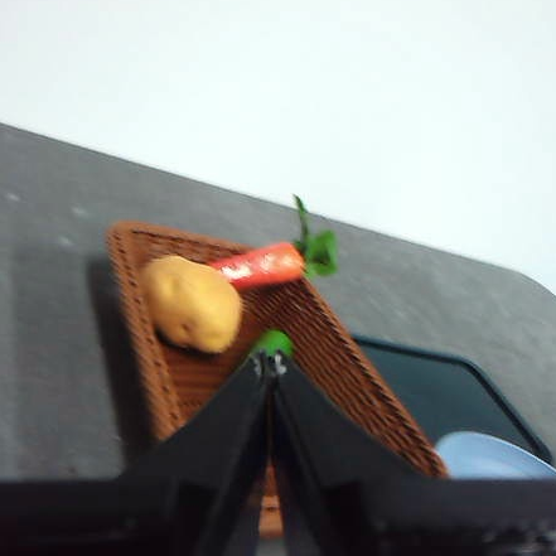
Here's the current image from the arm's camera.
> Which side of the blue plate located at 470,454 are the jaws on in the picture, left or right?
Left
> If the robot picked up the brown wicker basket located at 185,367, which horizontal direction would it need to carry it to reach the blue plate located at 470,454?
Right
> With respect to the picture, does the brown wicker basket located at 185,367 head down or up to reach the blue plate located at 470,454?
Down
